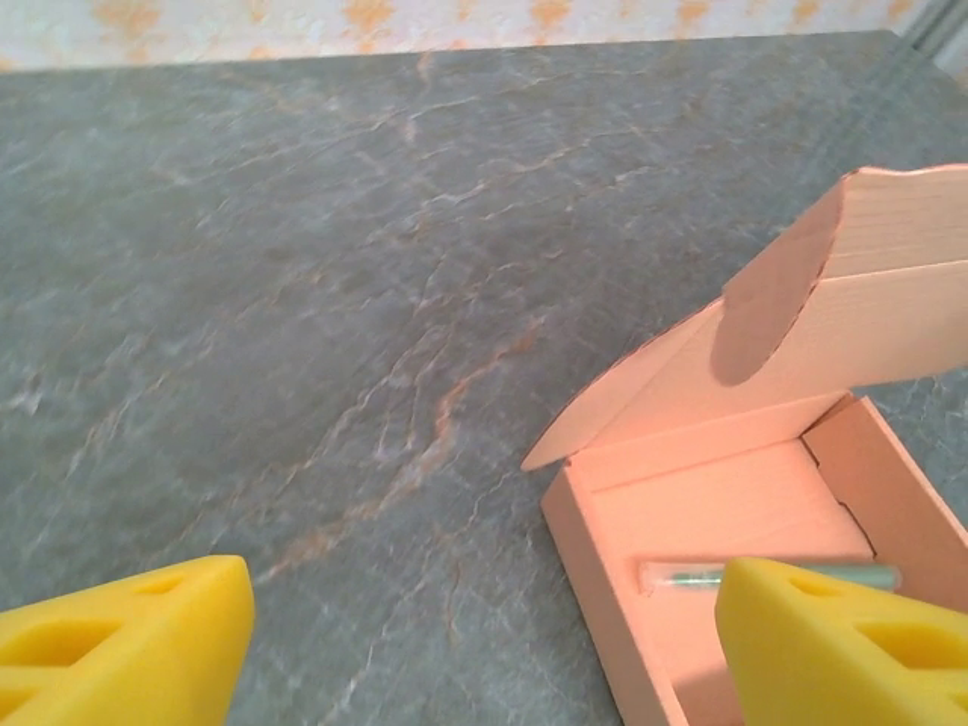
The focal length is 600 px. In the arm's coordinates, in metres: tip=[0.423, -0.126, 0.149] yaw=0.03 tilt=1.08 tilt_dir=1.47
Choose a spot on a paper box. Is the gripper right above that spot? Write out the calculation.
Paper box: at (723, 442)
Where the gripper would land: (392, 689)
Error right in the image ≈ 0.139 m
Error up in the image ≈ 0.100 m
Image right, in the arm's axes = (cos(yaw), sin(yaw)) = (cos(0.03), sin(0.03)) = (1.000, 0.030)
Image up, in the arm's axes = (-sin(yaw), cos(yaw)) = (-0.030, 1.000)
Move = error right · image right + error up · image up = 0.139 · (1.000, 0.030) + 0.100 · (-0.030, 1.000) = (0.136, 0.104) m
New position = tip + move = (0.423, -0.126) + (0.136, 0.104) = (0.559, -0.022) m
Distance to move = √(0.136² + 0.104²) = 0.171 m
Lined up (within 0.02 m)? 0.171 ≥ 0.02, so no
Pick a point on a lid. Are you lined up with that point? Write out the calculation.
Lid: at (855, 298)
Where the gripper would land: (392, 689)
Error right in the image ≈ 0.108 m
Error up in the image ≈ 0.084 m
Image right, in the arm's axes = (cos(yaw), sin(yaw)) = (cos(0.03), sin(0.03)) = (1.000, 0.030)
Image up, in the arm's axes = (-sin(yaw), cos(yaw)) = (-0.030, 1.000)
Move = error right · image right + error up · image up = 0.108 · (1.000, 0.030) + 0.084 · (-0.030, 1.000) = (0.105, 0.087) m
New position = tip + move = (0.423, -0.126) + (0.105, 0.087) = (0.528, -0.039) m
Distance to move = √(0.105² + 0.087²) = 0.136 m
Lined up (within 0.02 m)? 0.136 ≥ 0.02, so no
